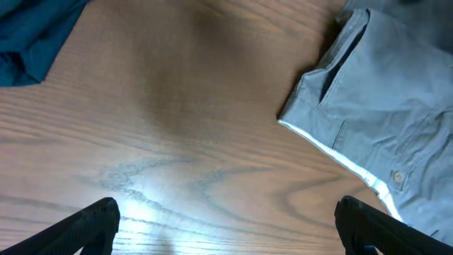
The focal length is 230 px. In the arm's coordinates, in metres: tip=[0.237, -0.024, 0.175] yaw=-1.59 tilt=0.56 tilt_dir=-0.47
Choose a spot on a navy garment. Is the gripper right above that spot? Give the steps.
Navy garment: at (38, 21)
Where the gripper would land: (186, 161)
Gap right in the picture ≈ -0.148 m
Gap up in the picture ≈ 0.141 m
Picture right, in the arm's axes = (cos(yaw), sin(yaw)) = (cos(-1.59), sin(-1.59)) = (-0.019, -1.000)
Picture up, in the arm's axes = (-sin(yaw), cos(yaw)) = (1.000, -0.019)
Move = gap right · picture right + gap up · picture up = -0.148 · (-0.019, -1.000) + 0.141 · (1.000, -0.019) = (0.144, 0.145) m
New position = tip + move = (0.237, -0.024) + (0.144, 0.145) = (0.381, 0.121) m
Length of the move = √(0.144² + 0.145²) = 0.204 m
Lined up (within 0.02 m)? 0.204 ≥ 0.02, so no
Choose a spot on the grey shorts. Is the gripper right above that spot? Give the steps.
Grey shorts: at (369, 107)
Where the gripper would land: (186, 161)
Gap right in the picture ≈ 0.264 m
Gap up in the picture ≈ 0.077 m
Picture right, in the arm's axes = (cos(yaw), sin(yaw)) = (cos(-1.59), sin(-1.59)) = (-0.019, -1.000)
Picture up, in the arm's axes = (-sin(yaw), cos(yaw)) = (1.000, -0.019)
Move = gap right · picture right + gap up · picture up = 0.264 · (-0.019, -1.000) + 0.077 · (1.000, -0.019) = (0.072, -0.265) m
New position = tip + move = (0.237, -0.024) + (0.072, -0.265) = (0.309, -0.289) m
Length of the move = √(0.072² + (-0.265)²) = 0.275 m
Lined up (within 0.02 m)? 0.275 ≥ 0.02, so no
